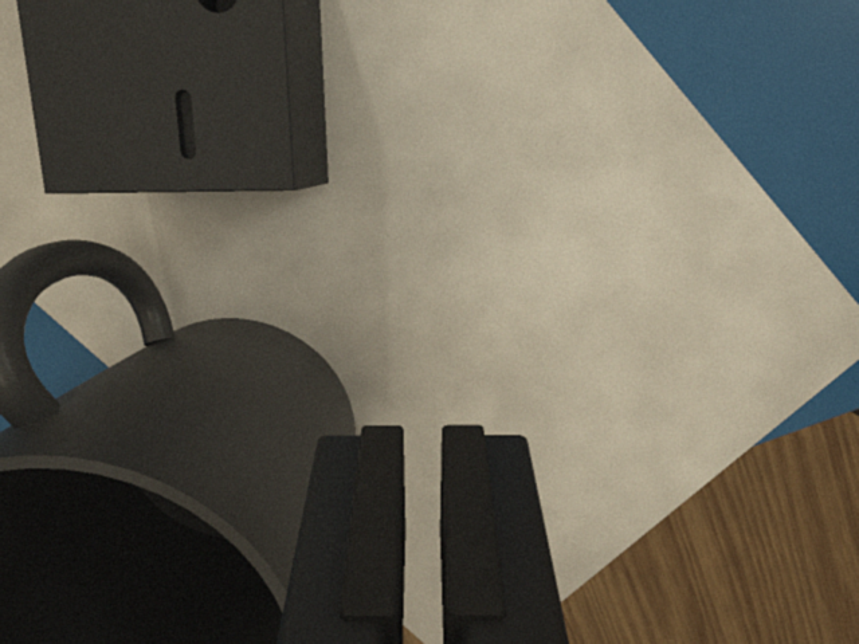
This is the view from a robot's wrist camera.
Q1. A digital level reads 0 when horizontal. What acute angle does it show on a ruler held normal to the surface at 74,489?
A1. 2 degrees

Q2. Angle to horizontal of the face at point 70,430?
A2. 90 degrees

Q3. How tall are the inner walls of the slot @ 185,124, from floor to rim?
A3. 4 mm

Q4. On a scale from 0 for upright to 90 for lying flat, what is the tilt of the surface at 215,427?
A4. 1 degree

